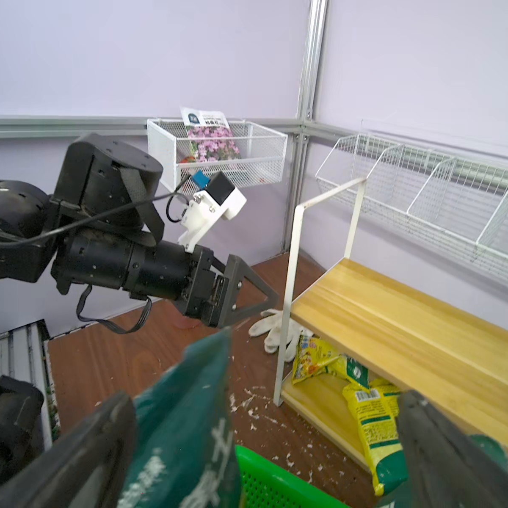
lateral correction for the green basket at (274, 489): Right
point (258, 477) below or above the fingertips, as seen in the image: Below
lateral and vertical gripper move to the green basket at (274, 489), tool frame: Right by 1.2 cm; down by 30.8 cm
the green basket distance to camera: 34.2 cm
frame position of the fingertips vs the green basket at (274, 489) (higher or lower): Higher
